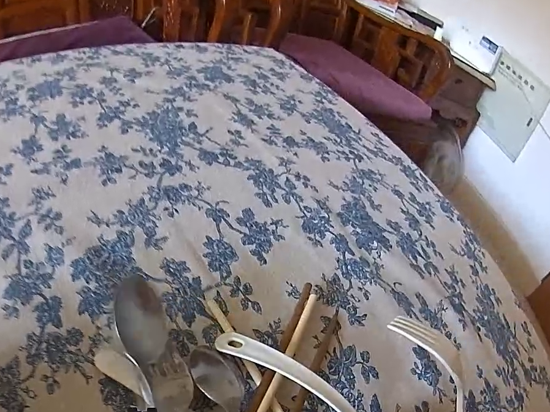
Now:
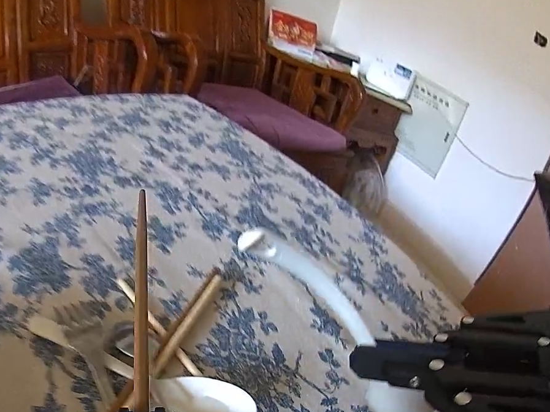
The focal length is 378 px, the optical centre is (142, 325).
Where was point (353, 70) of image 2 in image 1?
[437, 34]
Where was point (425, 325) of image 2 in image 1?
[514, 369]
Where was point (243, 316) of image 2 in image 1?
[344, 356]
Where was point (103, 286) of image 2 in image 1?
[188, 307]
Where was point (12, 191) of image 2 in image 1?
[75, 164]
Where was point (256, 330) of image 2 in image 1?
[357, 377]
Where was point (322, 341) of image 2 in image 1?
[421, 391]
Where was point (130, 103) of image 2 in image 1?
[209, 54]
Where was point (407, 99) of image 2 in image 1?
[491, 74]
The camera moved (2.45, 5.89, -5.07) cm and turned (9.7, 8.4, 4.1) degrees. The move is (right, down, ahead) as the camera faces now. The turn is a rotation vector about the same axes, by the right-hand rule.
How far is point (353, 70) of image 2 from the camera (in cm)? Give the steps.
In image 1: (437, 34)
Lens distortion: too large to triangulate
Depth by eye ≈ 127.0 cm
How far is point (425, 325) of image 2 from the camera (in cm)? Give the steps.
In image 1: (514, 369)
Lens distortion: too large to triangulate
Depth by eye ≈ 31.2 cm
